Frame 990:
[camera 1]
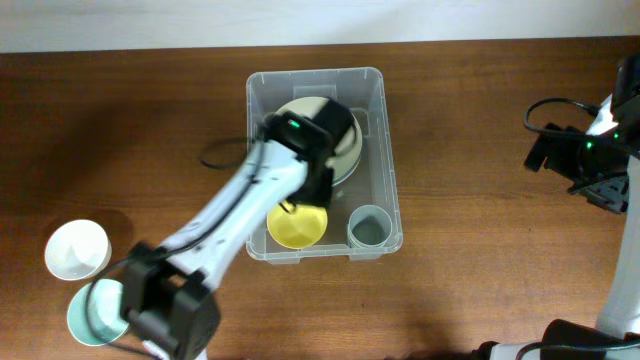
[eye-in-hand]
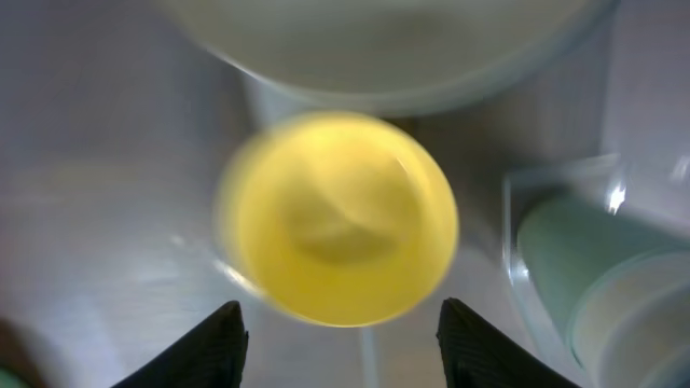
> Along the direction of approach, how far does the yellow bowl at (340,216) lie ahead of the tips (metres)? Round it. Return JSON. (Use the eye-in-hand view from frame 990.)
{"estimate_m": 0.13}
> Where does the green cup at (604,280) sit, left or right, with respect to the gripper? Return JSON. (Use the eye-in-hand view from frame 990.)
{"estimate": "right"}
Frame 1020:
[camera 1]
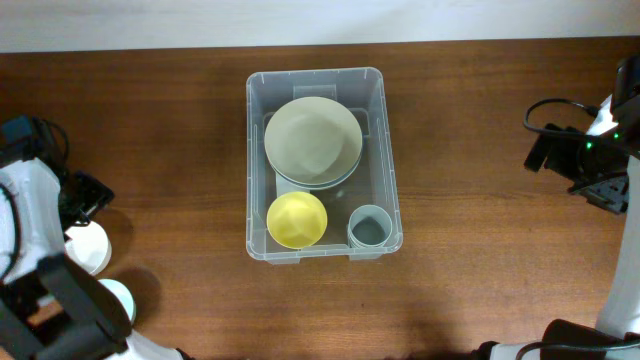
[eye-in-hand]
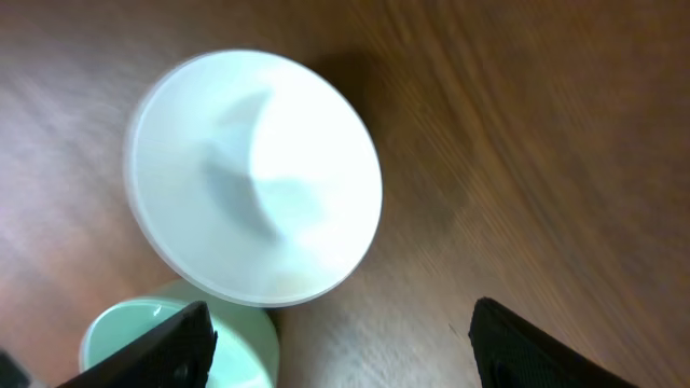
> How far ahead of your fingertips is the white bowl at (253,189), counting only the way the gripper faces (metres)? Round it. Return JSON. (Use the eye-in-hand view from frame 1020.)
{"estimate_m": 0.12}
